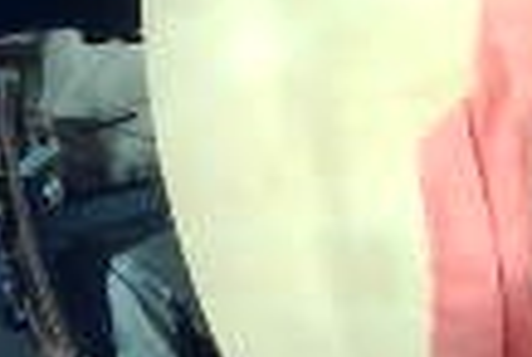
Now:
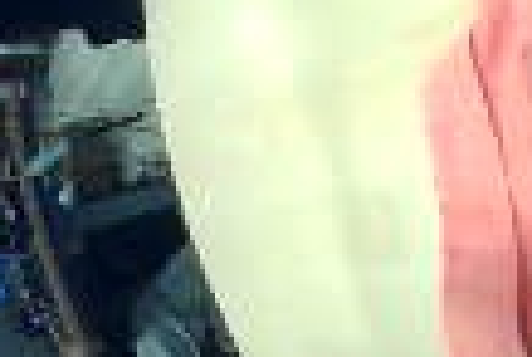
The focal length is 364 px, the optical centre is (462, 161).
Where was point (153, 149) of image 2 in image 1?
[143, 153]
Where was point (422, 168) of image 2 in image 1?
[416, 223]
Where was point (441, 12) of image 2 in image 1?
[441, 72]
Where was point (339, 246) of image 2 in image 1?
[332, 288]
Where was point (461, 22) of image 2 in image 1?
[460, 88]
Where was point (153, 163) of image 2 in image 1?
[143, 166]
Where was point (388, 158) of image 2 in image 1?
[383, 211]
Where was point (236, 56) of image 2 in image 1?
[236, 94]
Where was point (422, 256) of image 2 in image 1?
[413, 303]
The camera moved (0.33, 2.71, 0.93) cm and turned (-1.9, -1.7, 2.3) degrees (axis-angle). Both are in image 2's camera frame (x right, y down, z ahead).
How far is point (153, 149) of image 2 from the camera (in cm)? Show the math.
Same point in image 1: (143, 153)
Lens distortion: too large to triangulate
Depth ≈ 149.3 cm
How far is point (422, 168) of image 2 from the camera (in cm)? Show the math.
Same point in image 1: (416, 223)
Lens distortion: small
With the camera's turn undone = (416, 223) rotated by (1.9, 1.7, -2.3) degrees = (429, 212)
Parallax in y = 212 − 168 = 44 px
Pixels from centre = 212 − 161 = 51 px
Depth = (focal length × move down − pixels from centre × move ahead) ÷ parallax = (364 × 2.71 − 51 × 0.93) ÷ 44 = (986.44 − 47.43) ÷ 44 = 939.01 ÷ 44 = 21.3 cm
